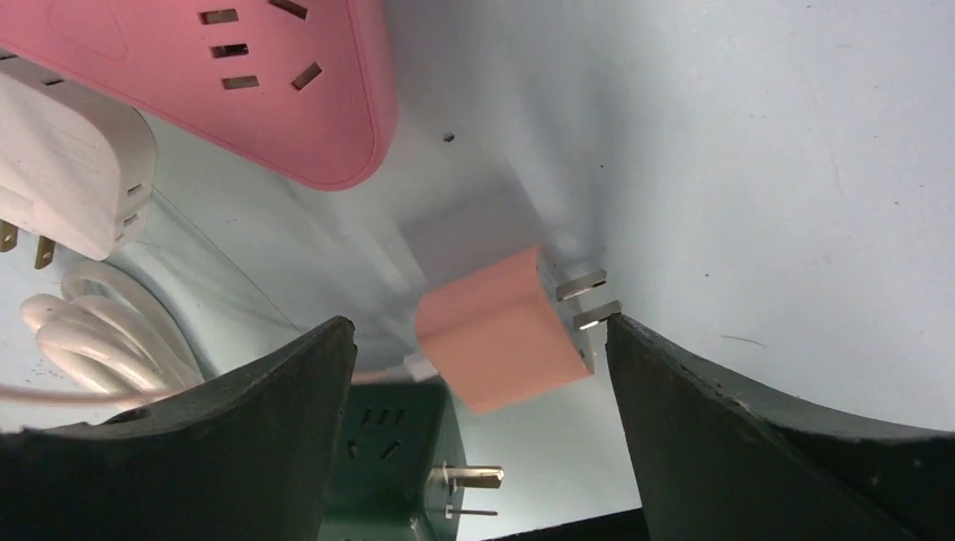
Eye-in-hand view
In the OpenGL convention, where the camera looks down the negative z axis, which object has a z value nearer to zero, the dark green adapter at (402, 476) or the pink power strip at (264, 72)?

The pink power strip

In this photo, which edge of the pink power strip at (264, 72) faces toward the white plug at (78, 143): right or left?

Left

If the image is rotated 180 degrees, which side of the dark green adapter at (402, 476) does the white plug at (78, 143) end up on: left or right?

Right

Comparing closeness to the camera, which of these claims is a mistake: the dark green adapter at (402, 476) is nearer or the pink power strip at (264, 72) is nearer?

The dark green adapter is nearer

